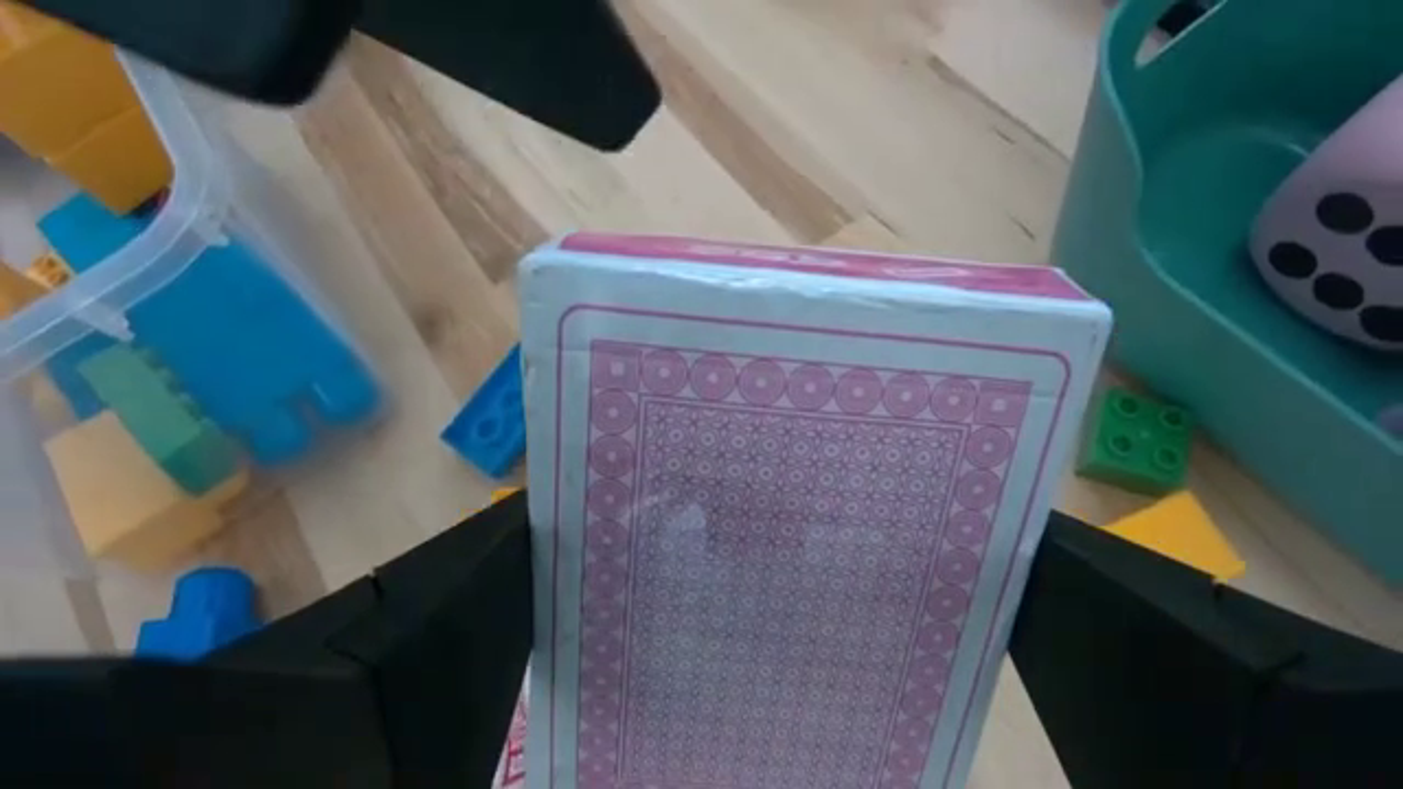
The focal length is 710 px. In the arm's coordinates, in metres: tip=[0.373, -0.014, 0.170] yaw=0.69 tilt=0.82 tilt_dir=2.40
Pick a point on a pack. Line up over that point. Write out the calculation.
Pack: pixel (801, 527)
Where the gripper would land: (770, 518)
Offset right in the picture ≈ 0.005 m
Offset up in the picture ≈ -0.007 m
Picture right, in the arm's axes = (cos(yaw), sin(yaw)) = (cos(0.69), sin(0.69)) = (0.771, 0.637)
Picture up, in the arm's axes = (-sin(yaw), cos(yaw)) = (-0.637, 0.771)
Move = offset right × picture right + offset up × picture up = 0.005 × (0.771, 0.637) + (-0.007) × (-0.637, 0.771) = (0.008, -0.002) m
New position = tip + move = (0.373, -0.014) + (0.008, -0.002) = (0.381, -0.016) m
Length of the move = √(0.008² + (-0.002)²) = 0.008 m
Already lined up (within 0.02 m)? 0.008 < 0.02, so yes
